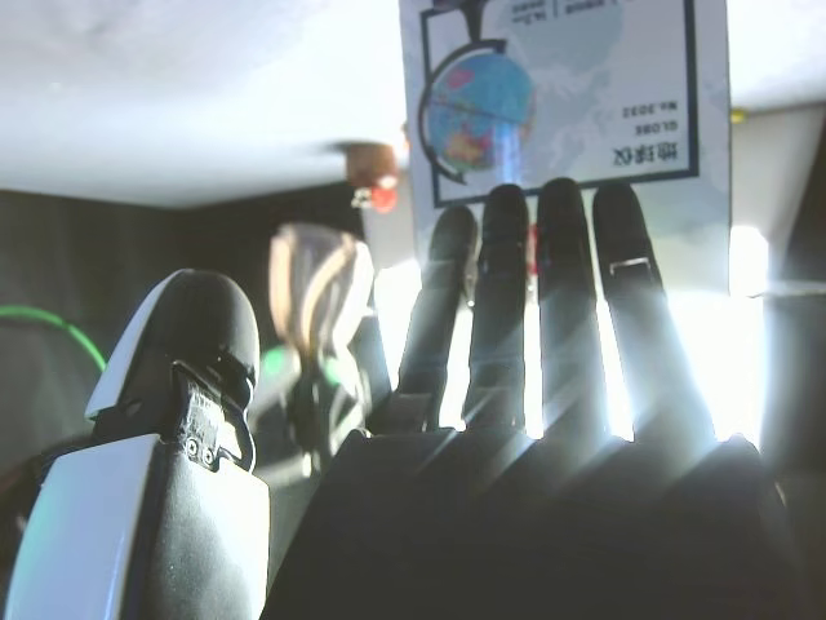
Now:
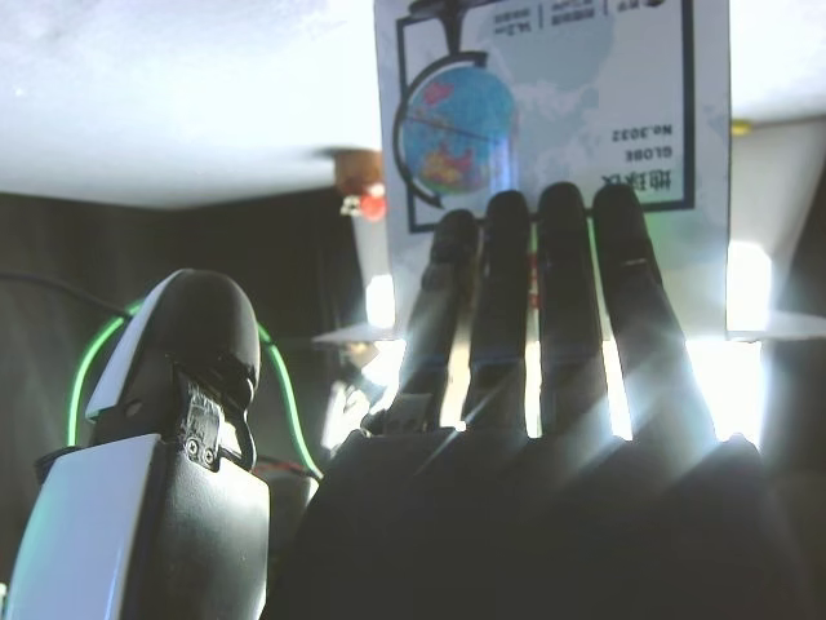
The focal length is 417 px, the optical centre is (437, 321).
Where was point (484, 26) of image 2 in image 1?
[503, 16]
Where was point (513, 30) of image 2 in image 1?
[529, 19]
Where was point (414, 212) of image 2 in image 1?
[439, 188]
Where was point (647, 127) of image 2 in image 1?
[654, 103]
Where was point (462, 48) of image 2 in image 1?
[483, 36]
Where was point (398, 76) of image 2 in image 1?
[422, 64]
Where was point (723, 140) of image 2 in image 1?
[723, 114]
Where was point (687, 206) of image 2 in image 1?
[692, 174]
